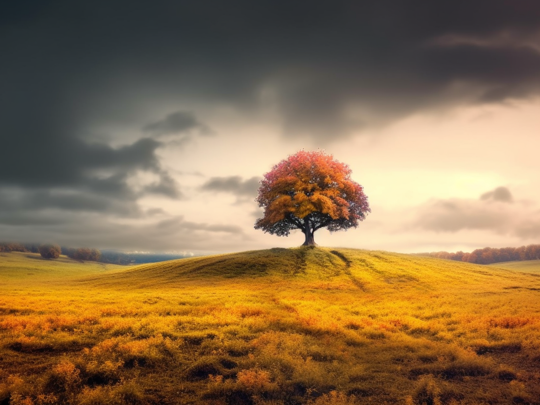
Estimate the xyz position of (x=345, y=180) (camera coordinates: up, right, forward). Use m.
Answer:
(3.24, 11.76, 47.66)

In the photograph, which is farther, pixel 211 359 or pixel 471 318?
pixel 471 318

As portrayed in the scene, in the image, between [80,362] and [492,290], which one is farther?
[492,290]

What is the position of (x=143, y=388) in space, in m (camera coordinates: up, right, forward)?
(-5.87, -3.89, 10.50)

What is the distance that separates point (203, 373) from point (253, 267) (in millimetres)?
30069

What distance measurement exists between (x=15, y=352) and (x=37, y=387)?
14.6 ft

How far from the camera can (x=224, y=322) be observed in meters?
17.5

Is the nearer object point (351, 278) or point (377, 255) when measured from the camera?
point (351, 278)

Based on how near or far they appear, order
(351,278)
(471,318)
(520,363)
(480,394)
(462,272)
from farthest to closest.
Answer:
(462,272) → (351,278) → (471,318) → (520,363) → (480,394)

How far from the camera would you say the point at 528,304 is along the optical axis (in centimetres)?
2197

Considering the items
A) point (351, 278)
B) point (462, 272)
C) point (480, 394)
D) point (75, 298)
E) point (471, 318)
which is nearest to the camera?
point (480, 394)

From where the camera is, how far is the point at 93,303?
24.7m

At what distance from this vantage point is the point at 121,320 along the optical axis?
17.9 metres

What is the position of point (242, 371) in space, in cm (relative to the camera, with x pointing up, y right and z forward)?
(-580, -89, 1108)

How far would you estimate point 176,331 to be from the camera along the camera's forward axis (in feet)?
52.3

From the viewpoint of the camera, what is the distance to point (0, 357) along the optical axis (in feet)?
43.4

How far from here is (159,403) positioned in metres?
9.72

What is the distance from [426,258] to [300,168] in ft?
91.7

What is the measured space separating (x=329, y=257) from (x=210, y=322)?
95.5 feet

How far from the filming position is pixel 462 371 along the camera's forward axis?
10.8 m

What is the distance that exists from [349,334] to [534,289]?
29219 mm

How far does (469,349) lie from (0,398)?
16.4 m

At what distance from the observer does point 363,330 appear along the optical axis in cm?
1608
